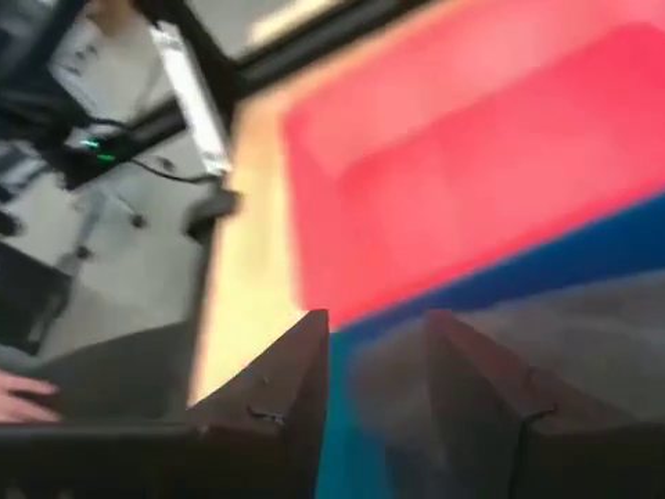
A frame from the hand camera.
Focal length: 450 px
pixel 7,50 distance from viewpoint (inches): 20.2
excess range of pixel 664,270 relative to pixel 306,459 (inches): 3.3
farther target (pixel 633,107, pixel 46,100): pixel 46,100
camera range to pixel 223,453 (inches): 1.3
